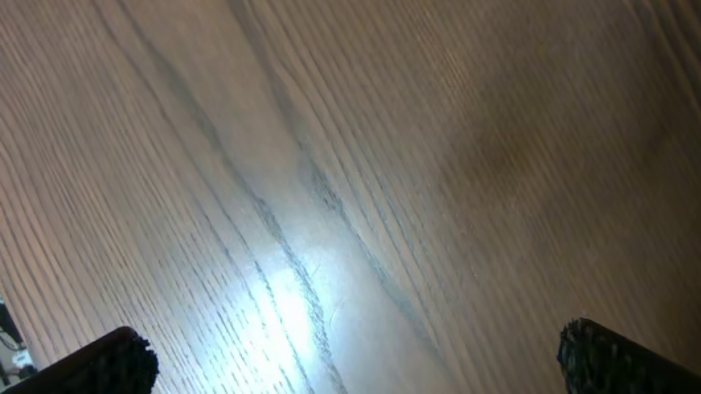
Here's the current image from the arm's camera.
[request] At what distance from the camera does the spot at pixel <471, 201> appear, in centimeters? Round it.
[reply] Approximately 25 cm.
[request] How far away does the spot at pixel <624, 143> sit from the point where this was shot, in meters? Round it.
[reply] I'd say 0.23 m.
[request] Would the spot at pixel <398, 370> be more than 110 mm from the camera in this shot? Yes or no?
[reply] Yes
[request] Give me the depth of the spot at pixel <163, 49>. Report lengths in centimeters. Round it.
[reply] The camera is 28 cm from the spot at pixel <163, 49>.
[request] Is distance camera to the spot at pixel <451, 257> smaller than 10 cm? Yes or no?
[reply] No
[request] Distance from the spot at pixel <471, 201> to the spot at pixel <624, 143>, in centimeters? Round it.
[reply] 9 cm or so.
